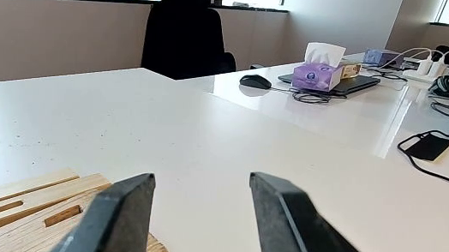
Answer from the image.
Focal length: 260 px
longest dimension the tissue box @ 311,76
Round it. Use a full sentence.
The longest side of the tissue box @ 311,76 is approximately 14 centimetres.

Estimate depth: the dark mouse @ 254,81. Round it. Use a full sentence.
From the viewpoint of this photo, the dark mouse @ 254,81 is 81 centimetres away.

